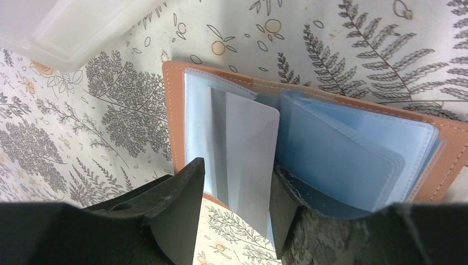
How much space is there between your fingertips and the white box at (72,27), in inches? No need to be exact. 5 in.
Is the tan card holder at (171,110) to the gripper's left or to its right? Left.
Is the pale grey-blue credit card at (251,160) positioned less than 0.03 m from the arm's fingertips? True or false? True.
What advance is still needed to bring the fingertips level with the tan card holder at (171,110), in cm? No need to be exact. 3 cm.
